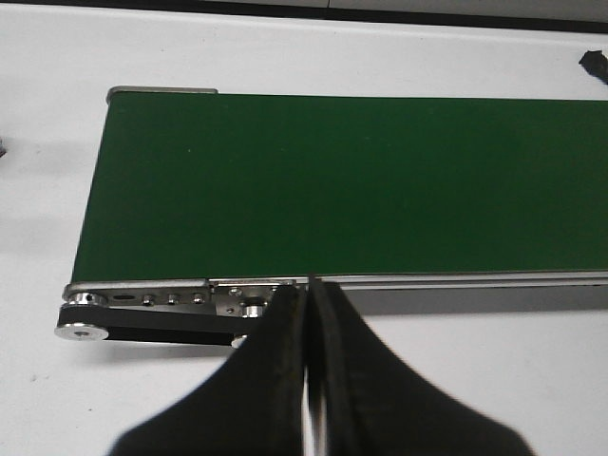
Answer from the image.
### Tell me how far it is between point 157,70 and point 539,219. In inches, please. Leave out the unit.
14.3

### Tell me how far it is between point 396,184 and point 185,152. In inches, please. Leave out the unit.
5.9

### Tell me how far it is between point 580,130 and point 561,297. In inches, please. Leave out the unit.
5.2

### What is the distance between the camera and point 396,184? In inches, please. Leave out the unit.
12.8

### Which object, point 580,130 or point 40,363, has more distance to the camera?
point 580,130

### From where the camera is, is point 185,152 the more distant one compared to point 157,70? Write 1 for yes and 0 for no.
0

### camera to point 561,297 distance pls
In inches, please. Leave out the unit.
14.5

